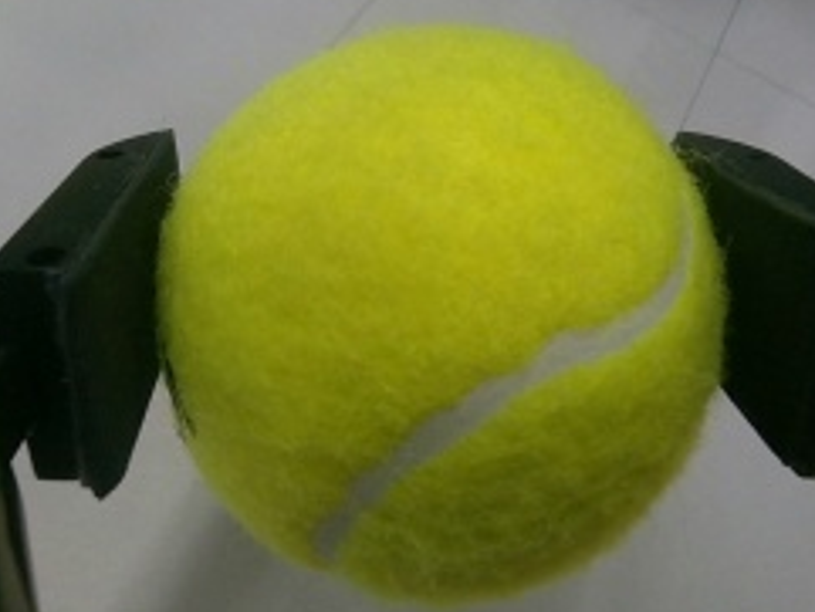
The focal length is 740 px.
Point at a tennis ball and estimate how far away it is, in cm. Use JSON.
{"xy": [441, 289], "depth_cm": 5.6}
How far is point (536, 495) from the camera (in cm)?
6.0
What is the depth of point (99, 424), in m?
0.079
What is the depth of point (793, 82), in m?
0.221
